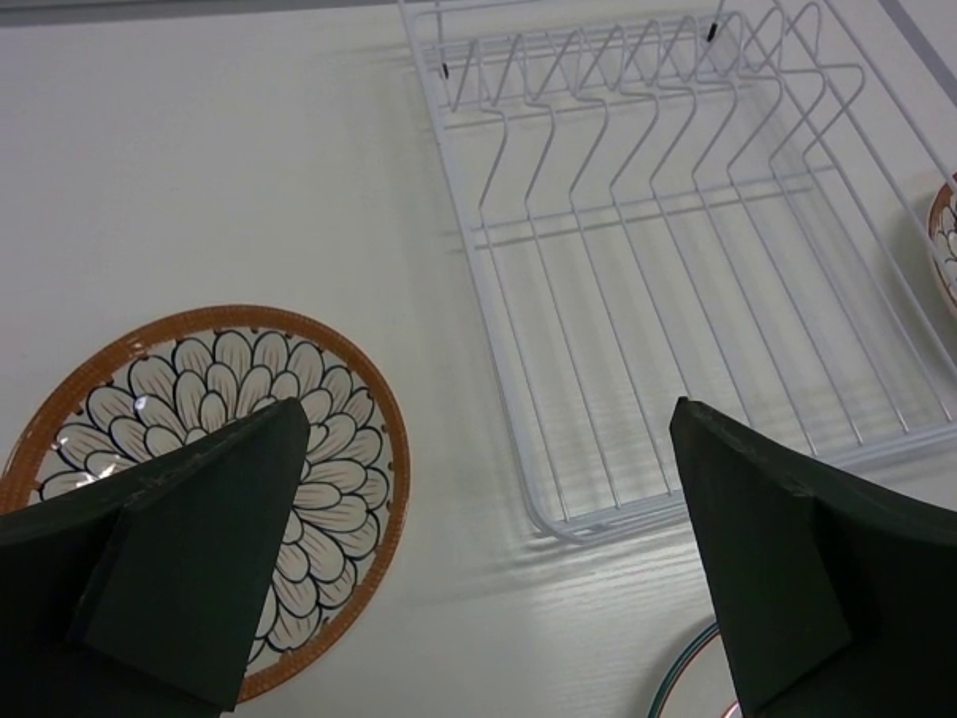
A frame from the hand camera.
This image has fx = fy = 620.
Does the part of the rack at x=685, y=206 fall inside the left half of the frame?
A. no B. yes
A
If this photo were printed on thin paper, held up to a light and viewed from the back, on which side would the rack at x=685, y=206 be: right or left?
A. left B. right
A
